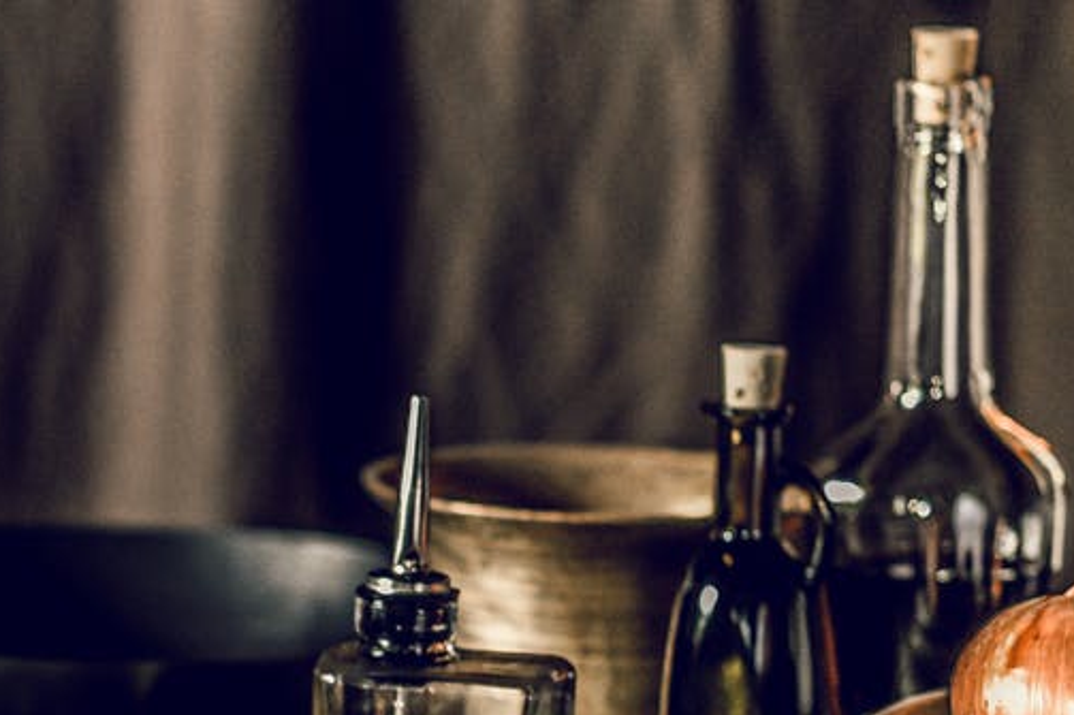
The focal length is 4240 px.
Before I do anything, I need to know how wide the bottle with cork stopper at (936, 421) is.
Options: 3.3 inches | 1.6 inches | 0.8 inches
3.3 inches
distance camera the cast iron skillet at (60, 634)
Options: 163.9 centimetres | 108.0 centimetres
163.9 centimetres
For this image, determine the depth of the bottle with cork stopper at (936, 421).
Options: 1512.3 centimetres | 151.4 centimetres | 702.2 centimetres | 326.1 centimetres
151.4 centimetres
